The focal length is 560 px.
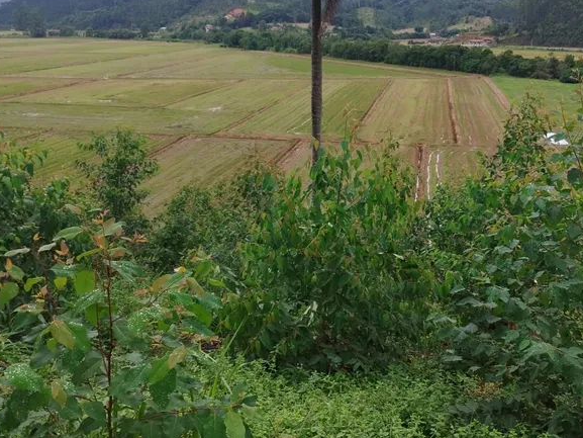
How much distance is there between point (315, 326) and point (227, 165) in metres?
28.3

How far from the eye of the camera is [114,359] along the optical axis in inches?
88.8

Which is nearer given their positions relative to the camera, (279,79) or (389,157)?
(389,157)

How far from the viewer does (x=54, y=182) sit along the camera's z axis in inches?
271

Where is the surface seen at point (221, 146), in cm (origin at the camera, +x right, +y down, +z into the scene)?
(-457, -486, 3733)

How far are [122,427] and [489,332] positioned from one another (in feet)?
10.0

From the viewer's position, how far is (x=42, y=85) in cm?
6390

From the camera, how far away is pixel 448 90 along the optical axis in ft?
182

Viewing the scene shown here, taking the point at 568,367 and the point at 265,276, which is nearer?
the point at 568,367

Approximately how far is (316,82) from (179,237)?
4.83 meters

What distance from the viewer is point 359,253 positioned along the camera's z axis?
4.54 meters

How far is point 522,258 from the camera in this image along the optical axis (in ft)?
12.1

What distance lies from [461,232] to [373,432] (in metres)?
2.98

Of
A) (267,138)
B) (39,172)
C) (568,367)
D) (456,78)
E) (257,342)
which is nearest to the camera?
(568,367)

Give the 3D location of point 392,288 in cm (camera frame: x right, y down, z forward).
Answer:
(85, 58, 466)

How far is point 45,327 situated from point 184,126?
42.6 meters

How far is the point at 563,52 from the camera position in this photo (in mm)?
73464

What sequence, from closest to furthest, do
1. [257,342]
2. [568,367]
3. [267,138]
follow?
1. [568,367]
2. [257,342]
3. [267,138]

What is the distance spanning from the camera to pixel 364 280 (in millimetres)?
4531

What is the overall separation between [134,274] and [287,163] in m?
30.4

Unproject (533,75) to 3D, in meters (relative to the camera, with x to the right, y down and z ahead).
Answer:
(25.59, -15.12, 55.80)

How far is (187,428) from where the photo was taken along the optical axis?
2.02 m
